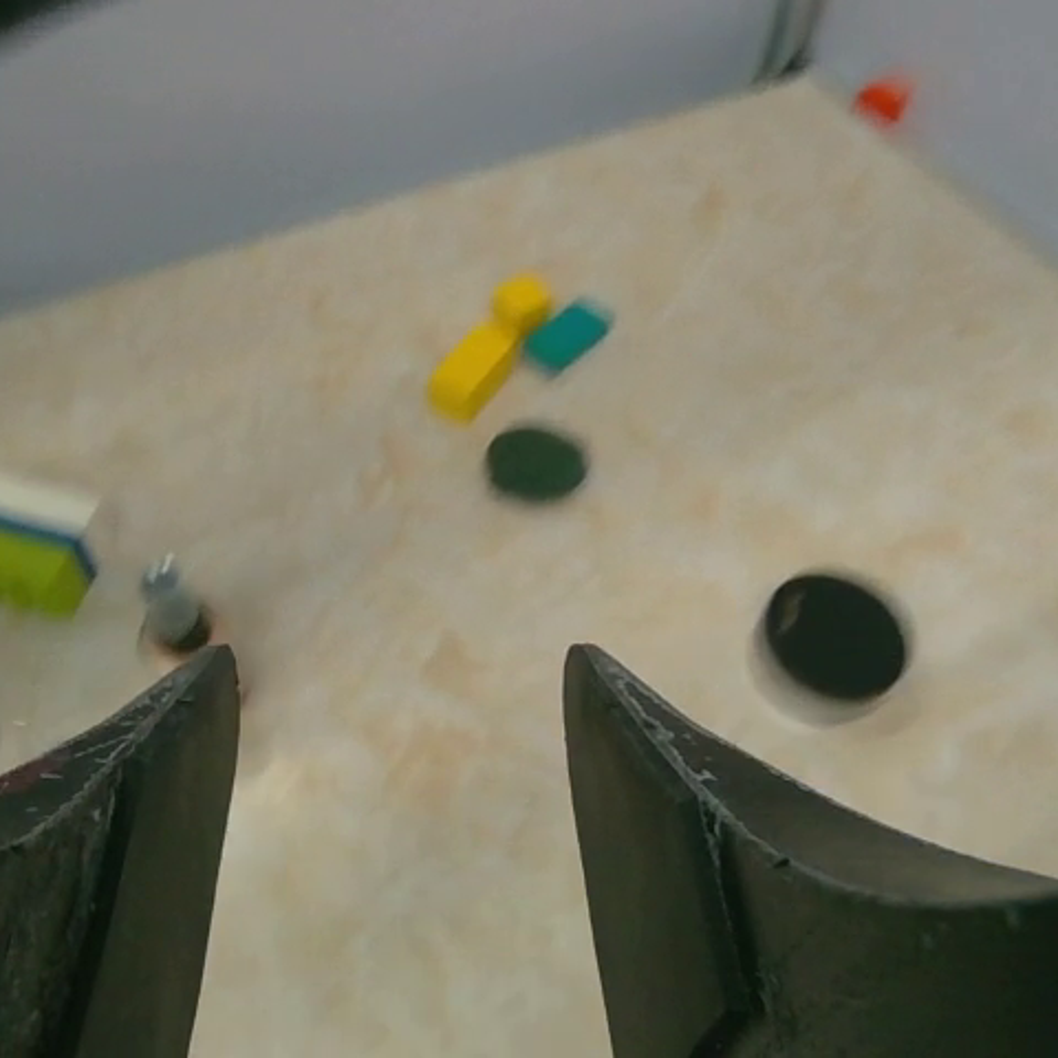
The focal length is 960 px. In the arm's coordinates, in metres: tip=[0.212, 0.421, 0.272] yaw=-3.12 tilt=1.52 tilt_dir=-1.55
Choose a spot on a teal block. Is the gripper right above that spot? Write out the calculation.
Teal block: pixel (574, 329)
Where the gripper would land: (413, 1012)
Error right in the image ≈ 0.089 m
Error up in the image ≈ 0.344 m
Image right, in the arm's axes = (cos(yaw), sin(yaw)) = (cos(-3.12), sin(-3.12)) = (-1.000, -0.022)
Image up, in the arm's axes = (-sin(yaw), cos(yaw)) = (0.022, -1.000)
Move = error right * image right + error up * image up = 0.089 * (-1.000, -0.022) + 0.344 * (0.022, -1.000) = (-0.081, -0.346) m
Target = tip + move = (0.212, 0.421) + (-0.081, -0.346) = (0.131, 0.075) m
Distance to move = sqrt((-0.081)^2 + (-0.346)^2) = 0.355 m
Lined up (within 0.02 m)? 0.355 >= 0.02, so no
